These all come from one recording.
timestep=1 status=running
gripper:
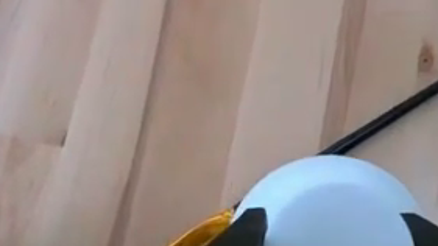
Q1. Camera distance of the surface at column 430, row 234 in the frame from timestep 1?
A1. Roughly 3.4 inches.

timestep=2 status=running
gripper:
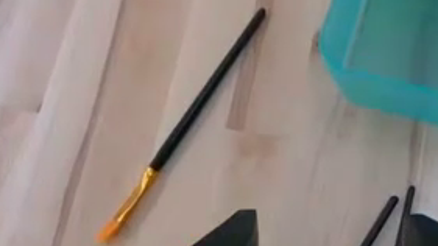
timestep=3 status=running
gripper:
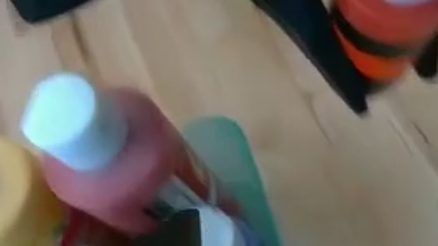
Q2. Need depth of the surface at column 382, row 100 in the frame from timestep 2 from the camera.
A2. Roughly 11.4 inches.

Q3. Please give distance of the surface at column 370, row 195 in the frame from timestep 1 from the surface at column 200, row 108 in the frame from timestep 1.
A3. Roughly 7.2 inches.

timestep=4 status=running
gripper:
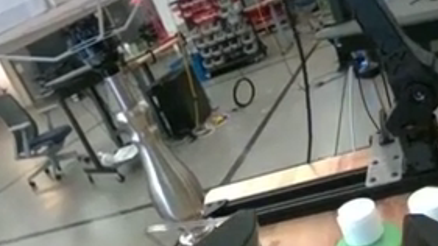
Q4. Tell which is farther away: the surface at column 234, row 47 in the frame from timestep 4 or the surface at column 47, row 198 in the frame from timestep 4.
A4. The surface at column 234, row 47 in the frame from timestep 4.

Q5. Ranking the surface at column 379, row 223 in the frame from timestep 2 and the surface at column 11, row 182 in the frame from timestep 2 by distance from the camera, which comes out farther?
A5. The surface at column 11, row 182 in the frame from timestep 2.

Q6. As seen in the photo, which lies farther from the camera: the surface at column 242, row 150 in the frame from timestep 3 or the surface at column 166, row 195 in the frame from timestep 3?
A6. The surface at column 242, row 150 in the frame from timestep 3.

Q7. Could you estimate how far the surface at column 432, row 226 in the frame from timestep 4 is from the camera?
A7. Roughly 3.6 inches.

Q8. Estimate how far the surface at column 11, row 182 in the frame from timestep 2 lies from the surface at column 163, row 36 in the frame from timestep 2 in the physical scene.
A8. Roughly 5.5 inches.

